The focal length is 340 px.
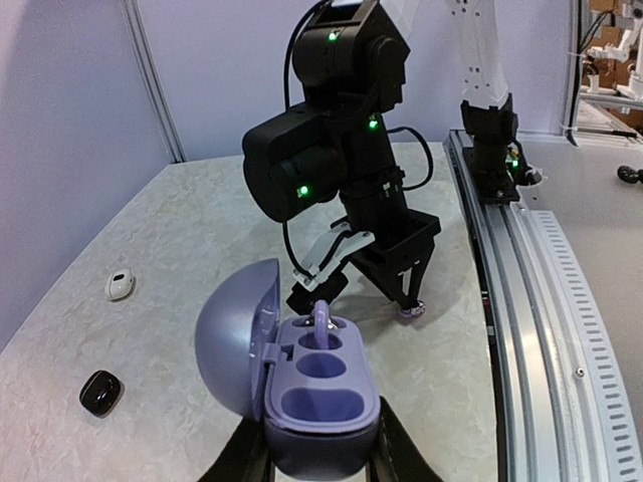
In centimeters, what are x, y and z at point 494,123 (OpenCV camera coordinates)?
(26.3, -16.9, 44.7)

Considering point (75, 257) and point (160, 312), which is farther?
point (75, 257)

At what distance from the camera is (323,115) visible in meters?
0.235

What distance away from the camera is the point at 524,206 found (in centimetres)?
46.2

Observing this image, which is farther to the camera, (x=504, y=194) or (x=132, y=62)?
(x=132, y=62)

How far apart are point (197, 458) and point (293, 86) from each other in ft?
2.312

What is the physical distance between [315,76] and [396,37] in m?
0.070

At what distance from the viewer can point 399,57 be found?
0.222m

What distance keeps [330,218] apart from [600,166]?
0.567m

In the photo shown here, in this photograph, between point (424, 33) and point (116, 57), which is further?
point (116, 57)

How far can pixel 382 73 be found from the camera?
0.718ft

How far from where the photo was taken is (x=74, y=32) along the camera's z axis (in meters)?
0.519

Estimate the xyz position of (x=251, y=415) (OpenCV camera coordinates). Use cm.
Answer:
(-1.4, 3.8, 6.5)

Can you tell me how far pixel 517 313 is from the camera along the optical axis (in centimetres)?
32.2

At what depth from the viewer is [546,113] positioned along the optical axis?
2.084 feet

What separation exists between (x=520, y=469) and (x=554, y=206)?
0.405m

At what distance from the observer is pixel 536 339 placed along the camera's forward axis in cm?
29.0

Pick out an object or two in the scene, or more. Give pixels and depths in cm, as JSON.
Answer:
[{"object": "purple charging case", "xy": [322, 403], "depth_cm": 7.3}]
